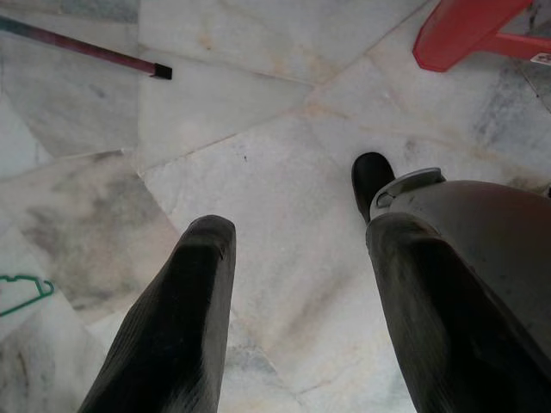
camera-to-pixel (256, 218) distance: 650 mm
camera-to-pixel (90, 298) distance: 732 mm
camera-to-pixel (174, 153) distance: 657 mm
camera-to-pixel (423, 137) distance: 594 mm
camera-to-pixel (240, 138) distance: 636 mm
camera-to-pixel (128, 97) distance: 659 mm
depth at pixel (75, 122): 687 mm
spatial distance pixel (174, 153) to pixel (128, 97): 138 mm
